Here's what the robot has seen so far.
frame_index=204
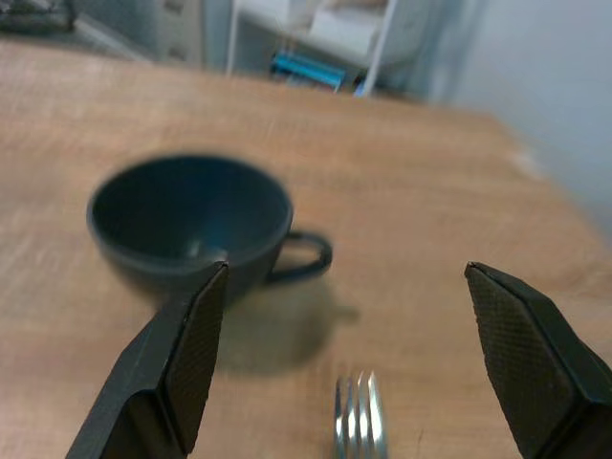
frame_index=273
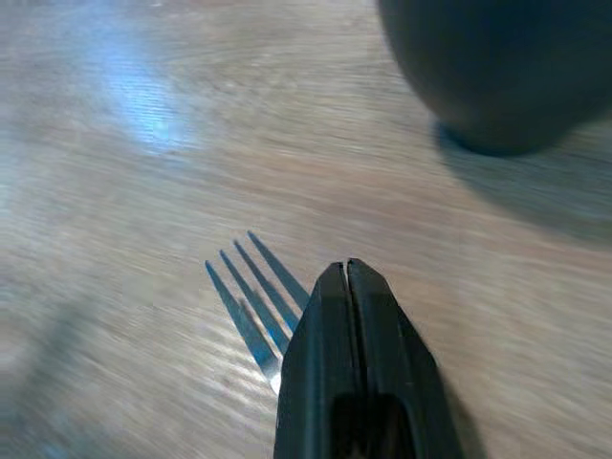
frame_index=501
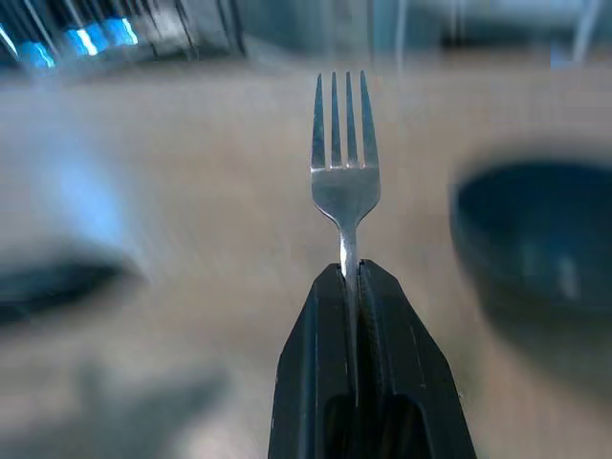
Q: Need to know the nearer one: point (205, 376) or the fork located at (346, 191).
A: The fork located at (346, 191).
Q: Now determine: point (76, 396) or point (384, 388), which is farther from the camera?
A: Point (76, 396).
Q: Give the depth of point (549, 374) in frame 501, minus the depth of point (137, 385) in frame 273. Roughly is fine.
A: 5 cm.
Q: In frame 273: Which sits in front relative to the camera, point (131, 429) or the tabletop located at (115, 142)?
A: Point (131, 429).
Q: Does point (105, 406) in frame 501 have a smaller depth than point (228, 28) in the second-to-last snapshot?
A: Yes.
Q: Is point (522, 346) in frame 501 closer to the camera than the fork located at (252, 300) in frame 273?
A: No.
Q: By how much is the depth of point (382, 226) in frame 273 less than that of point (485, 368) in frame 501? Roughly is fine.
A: 4 cm.
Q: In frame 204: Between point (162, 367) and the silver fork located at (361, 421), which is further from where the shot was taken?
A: The silver fork located at (361, 421).
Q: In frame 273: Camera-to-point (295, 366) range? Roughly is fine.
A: Approx. 7 cm.
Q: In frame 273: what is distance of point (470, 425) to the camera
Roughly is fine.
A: Approx. 8 cm.
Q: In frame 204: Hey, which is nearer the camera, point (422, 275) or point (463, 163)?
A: Point (422, 275).
